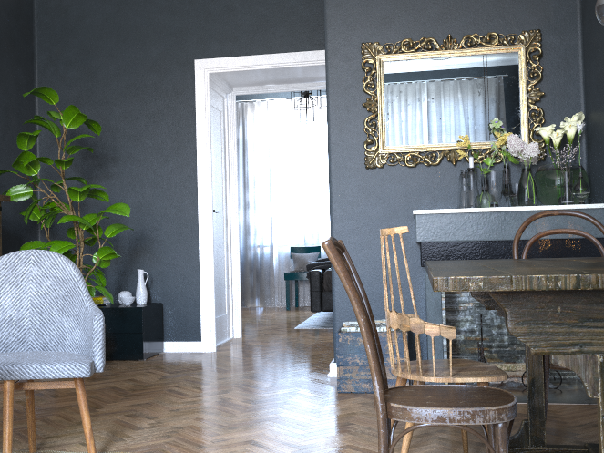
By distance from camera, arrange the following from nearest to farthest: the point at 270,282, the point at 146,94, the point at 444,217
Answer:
the point at 444,217
the point at 146,94
the point at 270,282

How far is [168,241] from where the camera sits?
248 inches

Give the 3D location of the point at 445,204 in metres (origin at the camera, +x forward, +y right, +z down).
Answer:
(4.89, 0.85, -0.13)

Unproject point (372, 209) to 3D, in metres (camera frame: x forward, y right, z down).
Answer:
(4.95, 0.42, -0.11)

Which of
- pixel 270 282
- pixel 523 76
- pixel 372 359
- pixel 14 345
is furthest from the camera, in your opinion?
pixel 270 282

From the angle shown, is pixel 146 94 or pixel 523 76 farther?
pixel 146 94

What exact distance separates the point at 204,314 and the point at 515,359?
245 centimetres

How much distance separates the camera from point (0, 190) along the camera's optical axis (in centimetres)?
587

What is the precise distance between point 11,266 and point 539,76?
3.20 meters

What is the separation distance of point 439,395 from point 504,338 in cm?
279

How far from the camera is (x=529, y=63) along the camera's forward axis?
15.8ft

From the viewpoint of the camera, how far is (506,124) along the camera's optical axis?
484cm

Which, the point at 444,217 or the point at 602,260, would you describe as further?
the point at 444,217

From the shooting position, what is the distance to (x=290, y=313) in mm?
9740

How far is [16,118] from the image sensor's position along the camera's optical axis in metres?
6.16

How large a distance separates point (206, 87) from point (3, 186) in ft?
5.64

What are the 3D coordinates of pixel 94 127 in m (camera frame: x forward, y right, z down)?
(5.49, -1.43, -0.69)

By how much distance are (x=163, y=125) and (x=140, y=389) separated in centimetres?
247

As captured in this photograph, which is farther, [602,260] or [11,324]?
[11,324]

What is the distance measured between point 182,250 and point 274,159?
185 inches

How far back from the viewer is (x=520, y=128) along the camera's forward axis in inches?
190

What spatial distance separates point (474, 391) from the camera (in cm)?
217

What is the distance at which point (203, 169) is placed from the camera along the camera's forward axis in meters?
6.24
